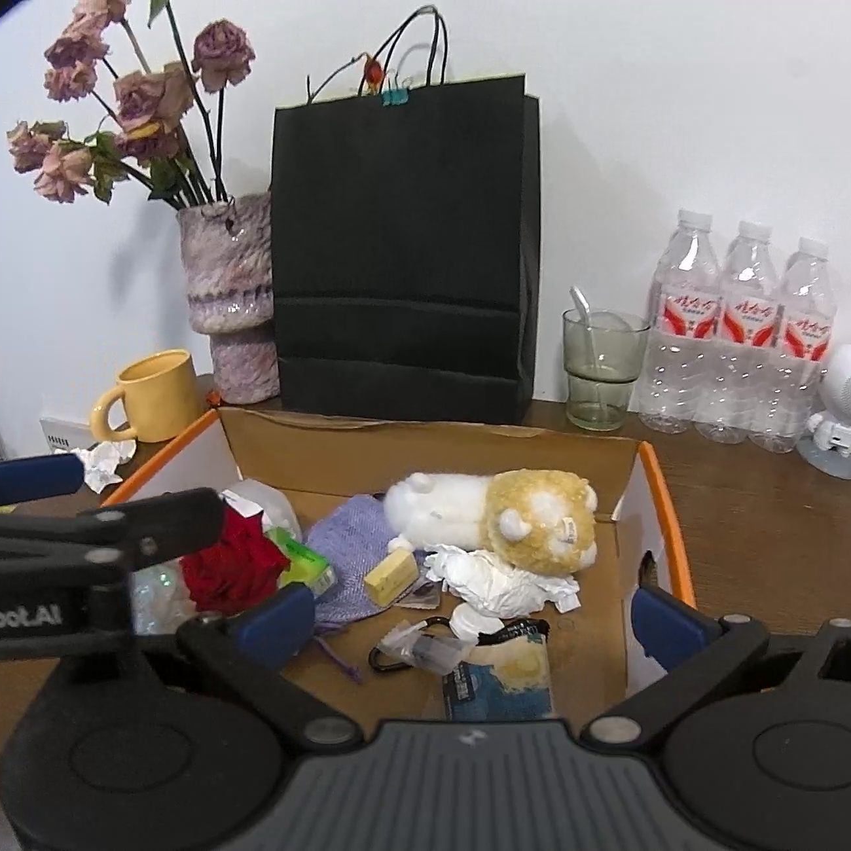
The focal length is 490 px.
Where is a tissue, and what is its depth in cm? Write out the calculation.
Location: (497, 589)
Opposite edges: (492, 616), (508, 564)
Size in pixels = √((508 − 492)² + (616 − 564)²) = 54 px
Real size ≈ 2.9 cm
Depth = focal length × real size / size in pixels = 490 × 2.9 / 54 = 26.3 cm
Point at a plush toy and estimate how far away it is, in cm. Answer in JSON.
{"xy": [533, 518], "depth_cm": 22.8}
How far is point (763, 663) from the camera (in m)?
0.07
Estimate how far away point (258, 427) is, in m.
0.36
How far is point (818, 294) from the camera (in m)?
0.36
